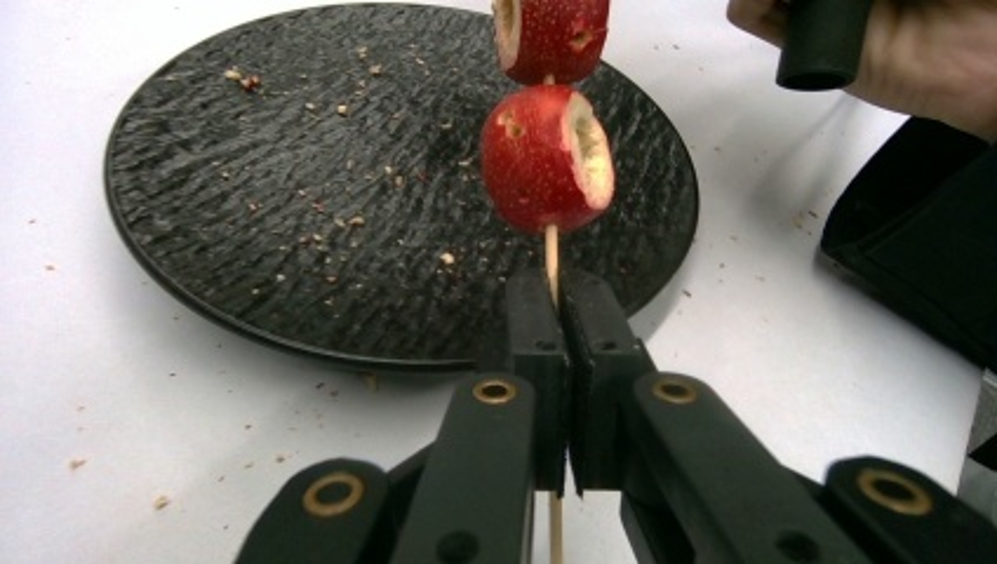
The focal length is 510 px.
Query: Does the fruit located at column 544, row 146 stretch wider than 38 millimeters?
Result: No
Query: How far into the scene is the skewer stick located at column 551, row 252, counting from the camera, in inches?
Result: 4 inches
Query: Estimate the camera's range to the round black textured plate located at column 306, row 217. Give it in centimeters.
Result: 17 centimeters
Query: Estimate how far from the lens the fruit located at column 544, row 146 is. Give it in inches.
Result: 4 inches
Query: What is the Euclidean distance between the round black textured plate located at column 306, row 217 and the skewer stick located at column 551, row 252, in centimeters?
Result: 10 centimeters
